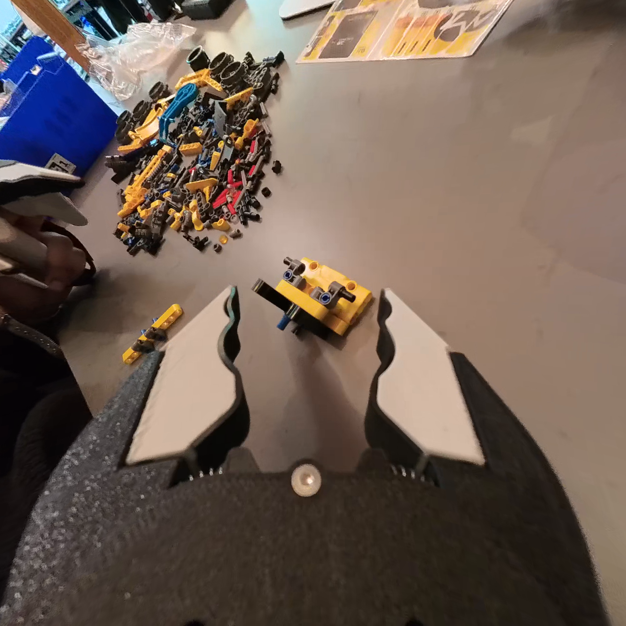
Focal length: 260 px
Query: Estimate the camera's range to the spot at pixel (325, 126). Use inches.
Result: 9.1 in or so.
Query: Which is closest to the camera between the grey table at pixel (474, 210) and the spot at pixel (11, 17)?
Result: That would be the grey table at pixel (474, 210).
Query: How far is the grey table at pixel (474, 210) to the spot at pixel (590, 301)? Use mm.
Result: The distance is about 70 mm.
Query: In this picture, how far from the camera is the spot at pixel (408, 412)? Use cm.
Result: About 6.9 cm.
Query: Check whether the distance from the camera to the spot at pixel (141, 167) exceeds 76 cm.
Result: No
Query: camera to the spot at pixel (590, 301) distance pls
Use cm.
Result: 11.3 cm, roughly.
